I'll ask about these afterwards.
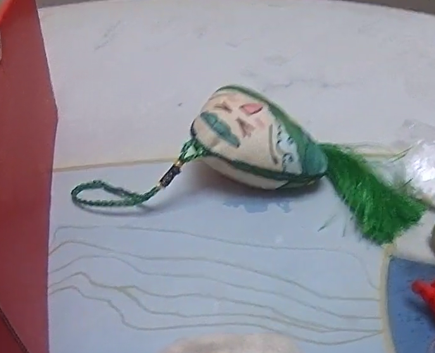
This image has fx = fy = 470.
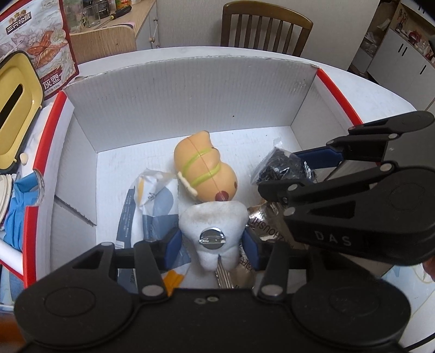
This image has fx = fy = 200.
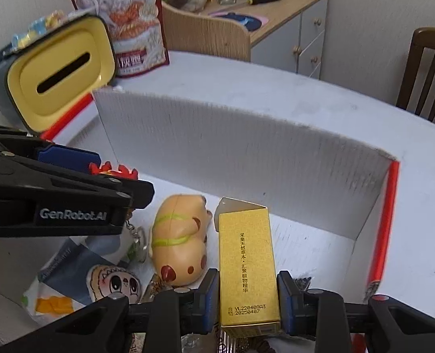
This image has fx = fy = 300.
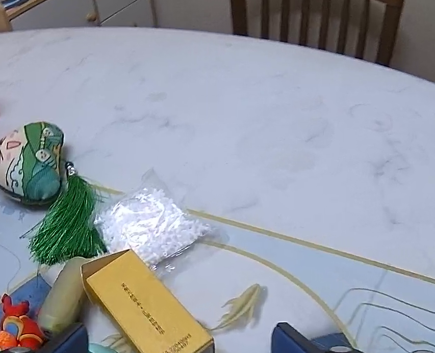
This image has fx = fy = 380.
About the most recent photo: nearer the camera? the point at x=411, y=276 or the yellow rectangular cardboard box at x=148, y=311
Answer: The yellow rectangular cardboard box at x=148, y=311
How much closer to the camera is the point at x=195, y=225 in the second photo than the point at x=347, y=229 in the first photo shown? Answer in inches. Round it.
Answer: 4 inches
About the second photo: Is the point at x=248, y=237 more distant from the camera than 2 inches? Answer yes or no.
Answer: Yes
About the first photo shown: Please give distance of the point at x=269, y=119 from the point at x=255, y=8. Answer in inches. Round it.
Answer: 11 inches
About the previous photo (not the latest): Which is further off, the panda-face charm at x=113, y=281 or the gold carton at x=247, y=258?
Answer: The panda-face charm
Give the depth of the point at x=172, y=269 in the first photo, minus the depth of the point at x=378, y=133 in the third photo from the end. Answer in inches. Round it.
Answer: 4 inches
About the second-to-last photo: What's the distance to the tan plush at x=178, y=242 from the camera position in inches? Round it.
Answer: 9 inches
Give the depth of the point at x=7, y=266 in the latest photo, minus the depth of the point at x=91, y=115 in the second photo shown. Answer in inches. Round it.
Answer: 2 inches
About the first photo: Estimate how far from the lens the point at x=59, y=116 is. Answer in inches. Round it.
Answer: 13 inches
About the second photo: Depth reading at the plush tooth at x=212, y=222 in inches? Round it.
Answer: 6 inches
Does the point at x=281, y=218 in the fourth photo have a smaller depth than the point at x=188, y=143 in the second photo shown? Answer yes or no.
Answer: No
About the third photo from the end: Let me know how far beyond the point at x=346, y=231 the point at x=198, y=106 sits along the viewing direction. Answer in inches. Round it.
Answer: 6 inches
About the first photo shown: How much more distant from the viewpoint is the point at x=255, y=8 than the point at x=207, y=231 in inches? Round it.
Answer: 10 inches
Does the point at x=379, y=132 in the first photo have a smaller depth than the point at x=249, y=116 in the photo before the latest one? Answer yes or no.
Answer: No
